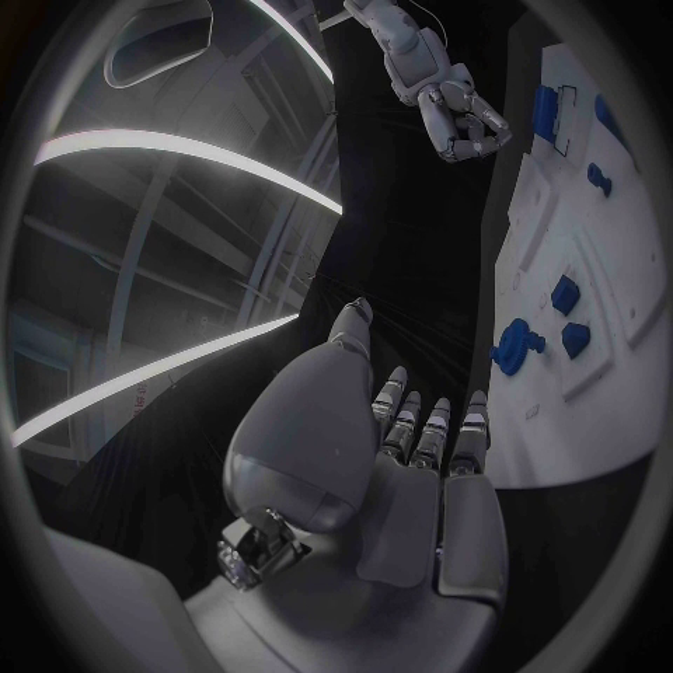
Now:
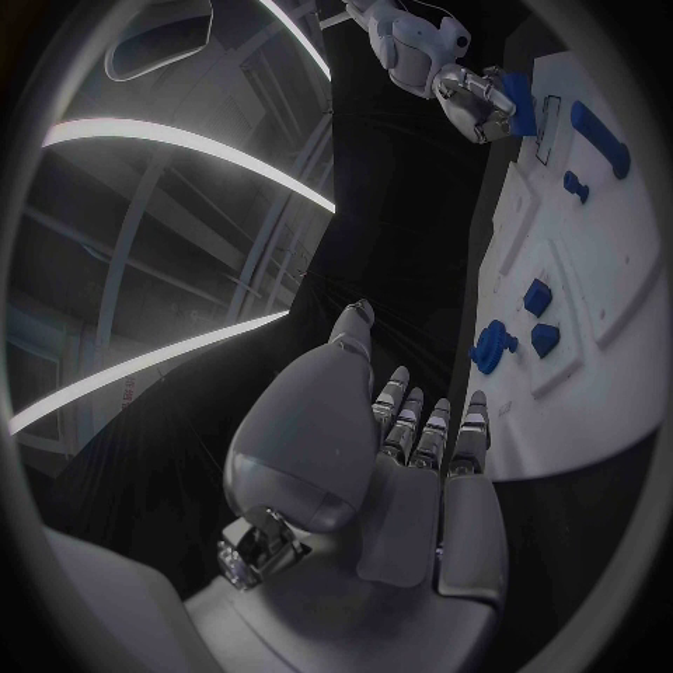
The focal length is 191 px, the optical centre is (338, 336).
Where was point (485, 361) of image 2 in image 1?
[509, 361]
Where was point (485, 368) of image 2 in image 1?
[509, 369]
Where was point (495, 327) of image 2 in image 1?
[518, 326]
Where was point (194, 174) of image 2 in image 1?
[200, 182]
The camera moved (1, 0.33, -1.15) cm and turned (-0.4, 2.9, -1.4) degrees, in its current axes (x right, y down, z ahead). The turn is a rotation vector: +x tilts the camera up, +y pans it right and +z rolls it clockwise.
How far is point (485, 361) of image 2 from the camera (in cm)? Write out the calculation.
In image 1: (509, 361)
Lens distortion: too large to triangulate
Depth by eye: about 17.7 cm
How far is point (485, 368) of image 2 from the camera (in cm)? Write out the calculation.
In image 1: (509, 369)
Lens distortion: too large to triangulate
Depth by eye: about 17.5 cm
